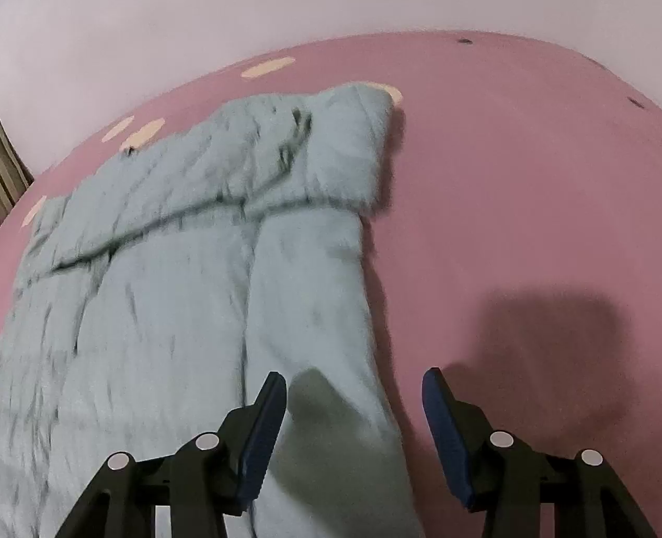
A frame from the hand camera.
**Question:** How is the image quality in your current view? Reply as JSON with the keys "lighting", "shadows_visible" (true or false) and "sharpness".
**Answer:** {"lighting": "soft and fairly even", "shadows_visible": true, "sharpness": "slightly soft, with fine texture smoothed away"}

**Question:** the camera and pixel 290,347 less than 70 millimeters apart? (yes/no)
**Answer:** No.

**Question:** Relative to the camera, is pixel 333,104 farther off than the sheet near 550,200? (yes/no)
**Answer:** Yes.

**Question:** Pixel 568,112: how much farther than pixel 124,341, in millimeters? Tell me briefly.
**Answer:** The gap is 99 millimeters.

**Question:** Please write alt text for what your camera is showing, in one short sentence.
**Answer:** Black robot gripper fingers above a grey-blue quilted cloth spread on a pink surface with cream spots.

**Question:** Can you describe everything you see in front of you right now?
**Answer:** A pale grey-blue quilted cloth, with its far edge folded over, lies on a pink surface that has some cream-coloured spots and a few small dark marks. A plain pale wall is behind it, and a bit of something brownish and striped shows at the left edge. My black gripper fingers reach in from the bottom, casting soft shadows.

